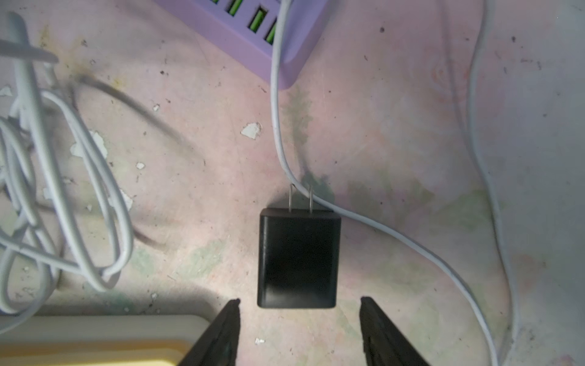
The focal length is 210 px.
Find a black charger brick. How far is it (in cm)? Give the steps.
Position in the image: (299, 235)
Edge pixels: (259, 257), (338, 260)
Apparent size = sqrt((338 - 259)^2 + (260 - 257)^2) = 79 px
True size: about 4.5 cm
Distance = focal length * true size / apparent size = 210 * 4.5 / 79 = 12.0 cm
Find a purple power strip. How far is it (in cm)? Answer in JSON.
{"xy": [206, 16], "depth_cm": 10.4}
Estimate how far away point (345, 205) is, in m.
0.144
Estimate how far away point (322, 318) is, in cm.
14.9
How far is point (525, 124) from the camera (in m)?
0.149
